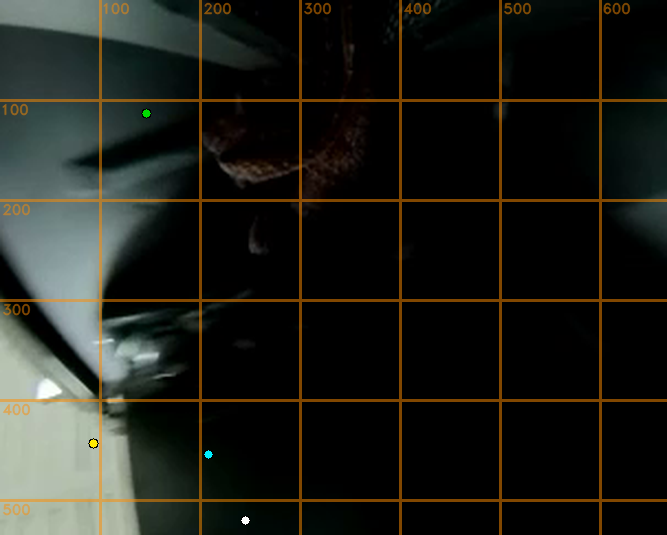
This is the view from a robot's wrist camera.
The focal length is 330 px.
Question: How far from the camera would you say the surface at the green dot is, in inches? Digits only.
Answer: 5.0

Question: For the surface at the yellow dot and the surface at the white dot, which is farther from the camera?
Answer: surface at the yellow dot

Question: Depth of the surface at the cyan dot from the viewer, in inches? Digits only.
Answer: 6.3

